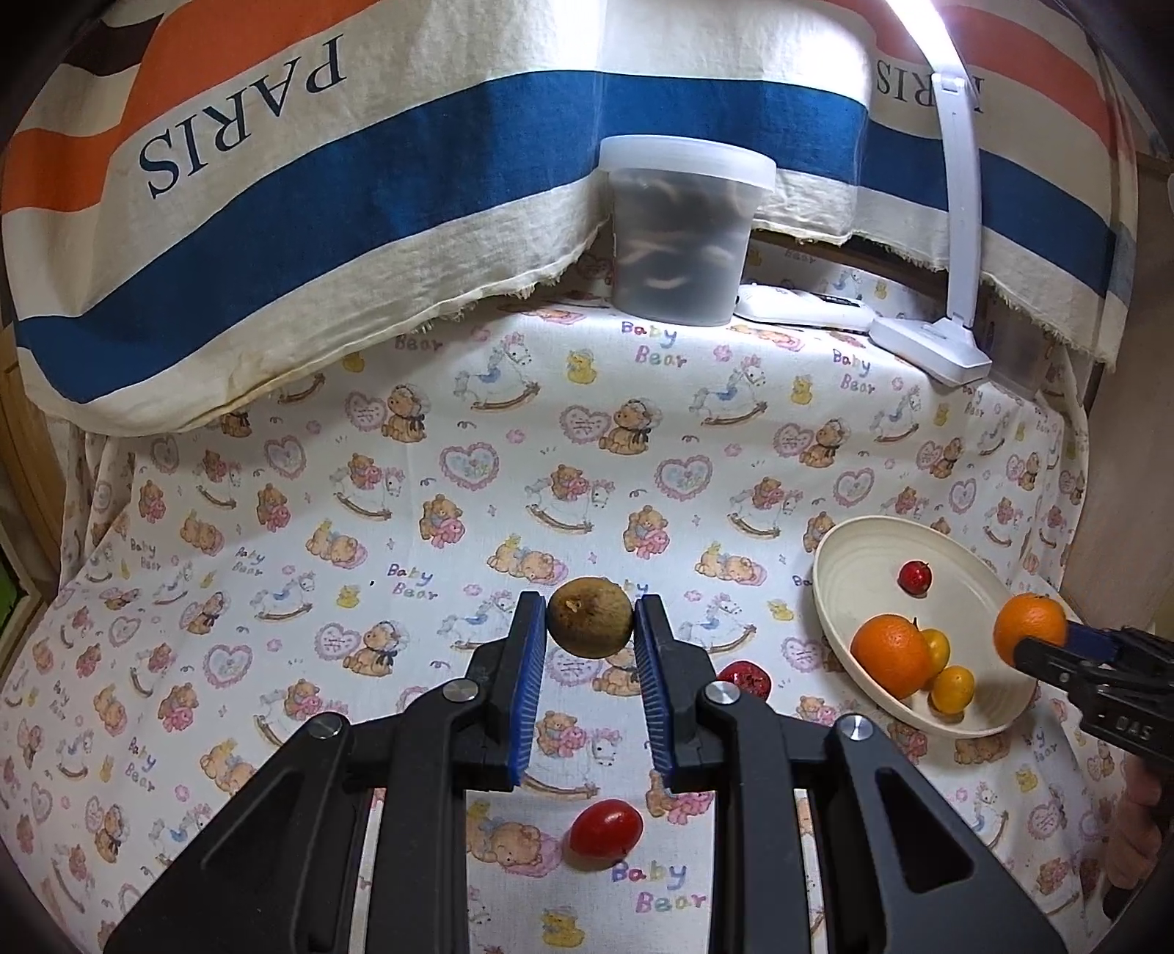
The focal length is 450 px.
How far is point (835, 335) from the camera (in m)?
0.260
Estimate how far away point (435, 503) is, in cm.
27.4
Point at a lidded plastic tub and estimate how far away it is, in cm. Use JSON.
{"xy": [682, 235], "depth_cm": 20.8}
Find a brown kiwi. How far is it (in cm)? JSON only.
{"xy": [590, 627], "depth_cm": 11.2}
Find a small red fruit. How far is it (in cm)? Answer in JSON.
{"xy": [914, 576], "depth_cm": 24.9}
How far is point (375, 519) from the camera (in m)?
0.273
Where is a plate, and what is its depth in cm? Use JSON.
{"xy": [844, 565], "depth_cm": 27.3}
